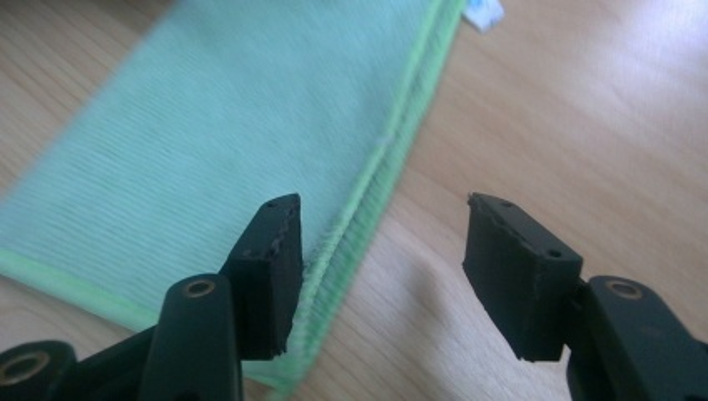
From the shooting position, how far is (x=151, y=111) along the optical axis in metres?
0.16

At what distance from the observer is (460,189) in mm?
148

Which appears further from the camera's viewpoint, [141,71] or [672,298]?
[141,71]

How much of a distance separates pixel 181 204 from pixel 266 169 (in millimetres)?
35

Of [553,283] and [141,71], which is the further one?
[141,71]

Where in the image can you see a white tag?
(483, 12)

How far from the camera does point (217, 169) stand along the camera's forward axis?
147 mm

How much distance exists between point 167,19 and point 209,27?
2.2 cm

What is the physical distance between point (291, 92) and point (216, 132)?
3.8 centimetres

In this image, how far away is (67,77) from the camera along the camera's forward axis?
0.16 meters

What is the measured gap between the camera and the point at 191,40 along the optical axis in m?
0.17

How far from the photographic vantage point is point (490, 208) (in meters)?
0.09

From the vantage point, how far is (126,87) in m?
0.16

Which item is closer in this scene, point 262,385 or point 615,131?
point 262,385

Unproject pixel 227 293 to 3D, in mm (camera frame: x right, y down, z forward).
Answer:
(-22, 16, 64)

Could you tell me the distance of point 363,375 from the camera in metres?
0.12

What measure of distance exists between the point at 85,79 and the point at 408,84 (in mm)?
146

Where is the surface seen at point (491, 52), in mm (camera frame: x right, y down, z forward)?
(69, -74, 180)
